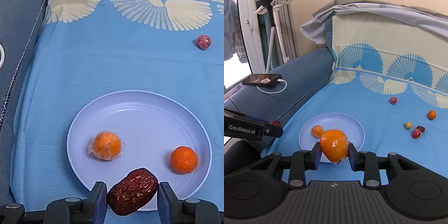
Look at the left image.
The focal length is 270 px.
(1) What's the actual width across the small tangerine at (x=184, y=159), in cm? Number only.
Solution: 3.8
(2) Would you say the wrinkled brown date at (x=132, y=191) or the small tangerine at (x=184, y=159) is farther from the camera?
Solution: small tangerine
